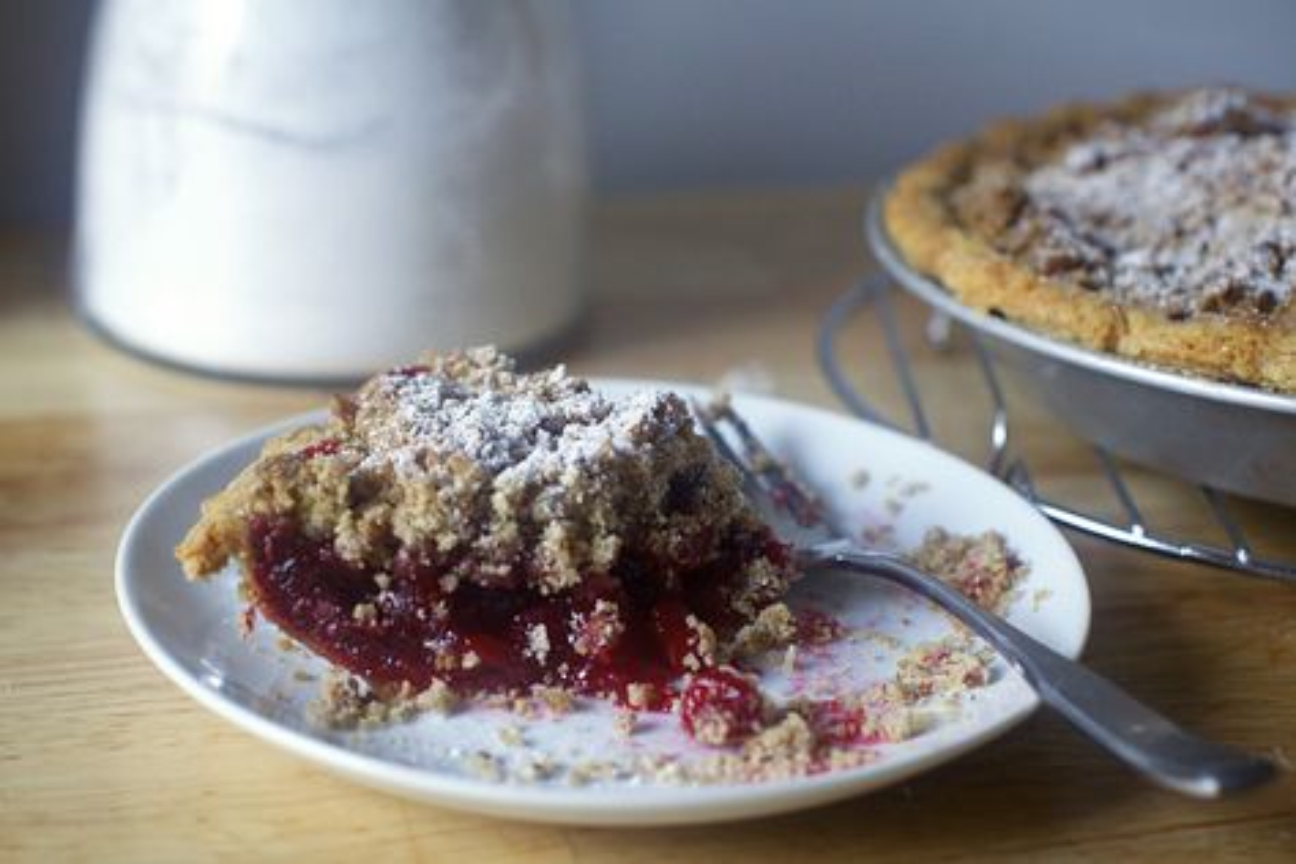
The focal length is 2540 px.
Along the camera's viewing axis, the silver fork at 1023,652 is 47.2 centimeters out.
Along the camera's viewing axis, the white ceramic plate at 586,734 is 47.5 centimeters out.
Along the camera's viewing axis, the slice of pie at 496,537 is 48.9 centimeters out.
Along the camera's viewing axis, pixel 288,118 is 62.9 centimeters out.
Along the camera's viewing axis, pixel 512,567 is 49.4 centimeters out.
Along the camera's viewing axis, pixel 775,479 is 56.8 centimeters out.
